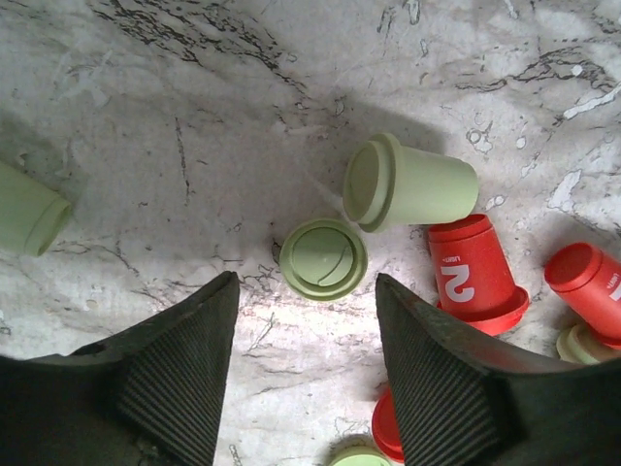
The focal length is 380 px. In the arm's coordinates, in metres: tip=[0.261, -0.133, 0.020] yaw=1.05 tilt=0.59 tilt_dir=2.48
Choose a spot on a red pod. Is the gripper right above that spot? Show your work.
Red pod: pixel (479, 293)
Spot straight below the gripper: (292, 268)
Error right in the picture ≈ 0.070 m
Error up in the picture ≈ -0.003 m
Picture right, in the arm's axes = (cos(yaw), sin(yaw)) = (cos(1.05), sin(1.05)) = (0.498, 0.867)
Picture up, in the arm's axes = (-sin(yaw), cos(yaw)) = (-0.867, 0.498)
Move = error right * picture right + error up * picture up = 0.070 * (0.498, 0.867) + (-0.003) * (-0.867, 0.498) = (0.037, 0.059) m
Target = tip + move = (0.261, -0.133) + (0.037, 0.059) = (0.298, -0.074) m
Distance to move = sqrt(0.037^2 + 0.059^2) = 0.070 m
Lined up (within 0.02 m)? 0.070 >= 0.02, so no
